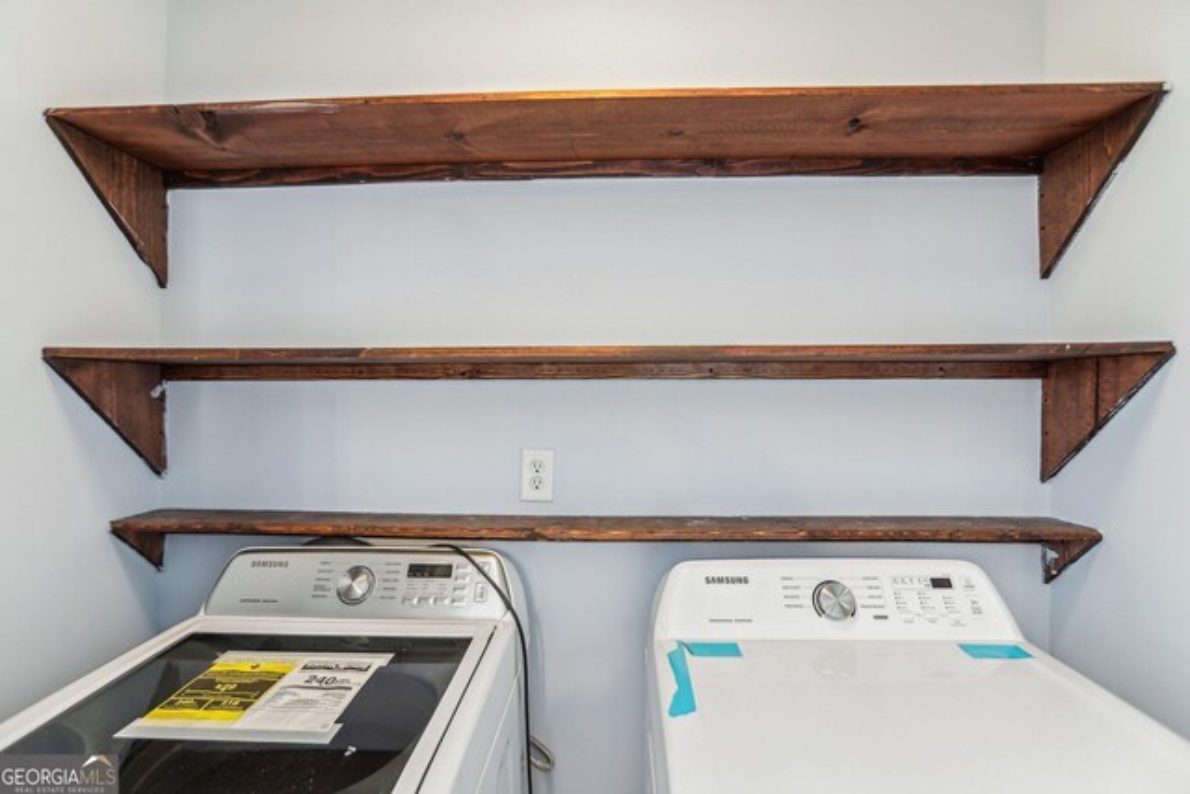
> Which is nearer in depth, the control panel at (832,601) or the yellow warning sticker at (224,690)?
the yellow warning sticker
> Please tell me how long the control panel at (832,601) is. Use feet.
2 ft
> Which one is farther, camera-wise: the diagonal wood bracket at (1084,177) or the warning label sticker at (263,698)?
the diagonal wood bracket
